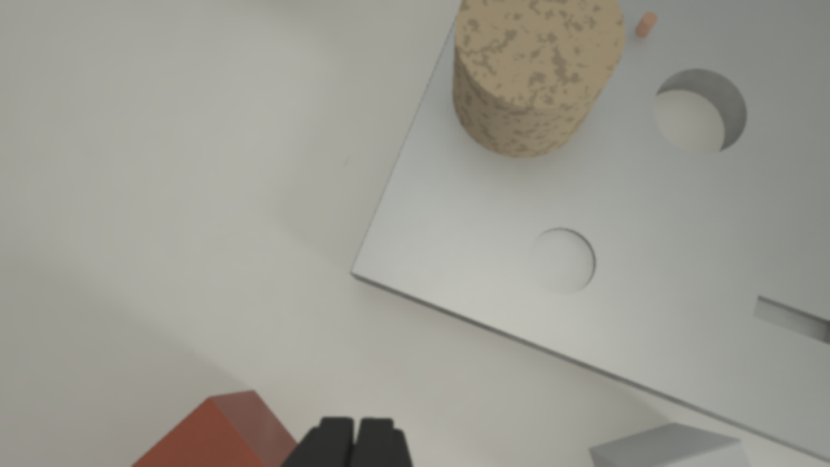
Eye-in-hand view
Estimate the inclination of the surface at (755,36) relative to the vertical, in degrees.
90
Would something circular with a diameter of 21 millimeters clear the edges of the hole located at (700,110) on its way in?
yes
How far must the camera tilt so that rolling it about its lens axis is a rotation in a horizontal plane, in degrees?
12
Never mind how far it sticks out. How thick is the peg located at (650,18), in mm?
5
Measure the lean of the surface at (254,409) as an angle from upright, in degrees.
0
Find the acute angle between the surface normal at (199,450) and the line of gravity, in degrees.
0
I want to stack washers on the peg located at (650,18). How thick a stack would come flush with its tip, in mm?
8
